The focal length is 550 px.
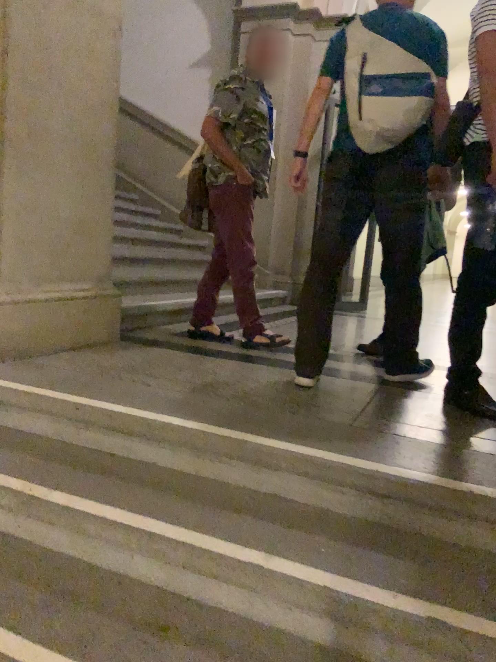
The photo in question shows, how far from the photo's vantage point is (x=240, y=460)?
1.59 meters

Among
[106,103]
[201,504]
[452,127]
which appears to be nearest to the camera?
[201,504]

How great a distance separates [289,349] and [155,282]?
1.55 metres

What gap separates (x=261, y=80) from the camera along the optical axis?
117 inches

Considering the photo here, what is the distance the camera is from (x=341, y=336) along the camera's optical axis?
10.7ft

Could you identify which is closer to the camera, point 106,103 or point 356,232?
point 356,232

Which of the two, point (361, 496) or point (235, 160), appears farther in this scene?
point (235, 160)

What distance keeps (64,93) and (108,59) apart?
0.34 m

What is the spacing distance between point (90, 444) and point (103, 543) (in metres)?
0.41

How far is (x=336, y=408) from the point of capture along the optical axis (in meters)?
1.96

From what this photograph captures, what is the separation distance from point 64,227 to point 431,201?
5.30 feet

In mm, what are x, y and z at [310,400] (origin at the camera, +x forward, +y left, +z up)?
(2037, -232, -284)

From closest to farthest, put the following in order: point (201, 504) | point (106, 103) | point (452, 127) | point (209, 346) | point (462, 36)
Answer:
point (201, 504), point (452, 127), point (462, 36), point (106, 103), point (209, 346)

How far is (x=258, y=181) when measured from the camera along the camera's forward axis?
3.10 m

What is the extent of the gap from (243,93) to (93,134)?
854 mm

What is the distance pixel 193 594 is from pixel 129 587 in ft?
0.52

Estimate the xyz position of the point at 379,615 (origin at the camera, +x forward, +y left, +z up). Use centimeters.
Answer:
(113, -27, -60)

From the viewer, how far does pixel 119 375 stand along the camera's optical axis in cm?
216

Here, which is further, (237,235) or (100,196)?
(237,235)

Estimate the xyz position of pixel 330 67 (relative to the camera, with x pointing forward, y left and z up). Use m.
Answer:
(2.26, -0.34, 1.05)

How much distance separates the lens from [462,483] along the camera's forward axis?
1.36 meters

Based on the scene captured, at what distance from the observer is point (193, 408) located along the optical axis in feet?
5.93

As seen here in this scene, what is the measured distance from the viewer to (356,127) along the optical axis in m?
2.14
